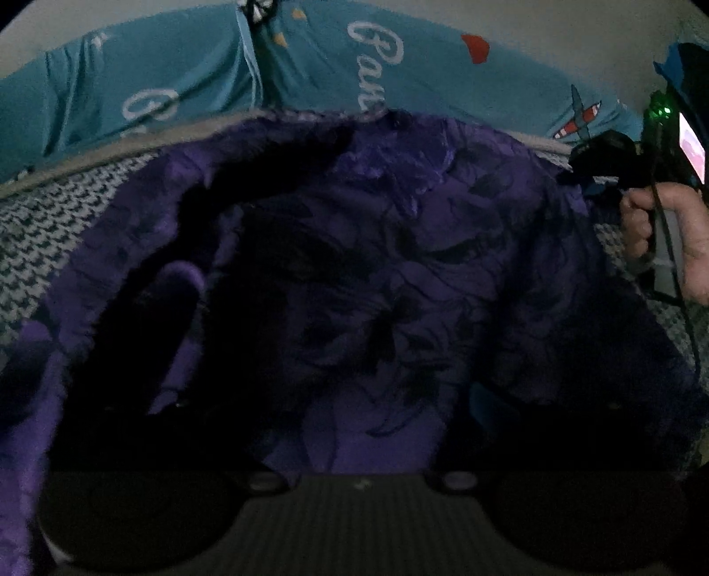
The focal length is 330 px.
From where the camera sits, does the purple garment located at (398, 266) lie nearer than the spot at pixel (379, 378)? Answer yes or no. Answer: No.
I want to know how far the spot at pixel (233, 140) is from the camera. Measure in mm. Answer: 221 mm.
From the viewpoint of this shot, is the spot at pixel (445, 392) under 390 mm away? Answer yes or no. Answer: Yes.
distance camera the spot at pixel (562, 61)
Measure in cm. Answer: 41.8 cm.
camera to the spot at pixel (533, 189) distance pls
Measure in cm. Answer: 30.9 cm.
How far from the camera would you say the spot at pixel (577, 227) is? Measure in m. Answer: 0.299 m.
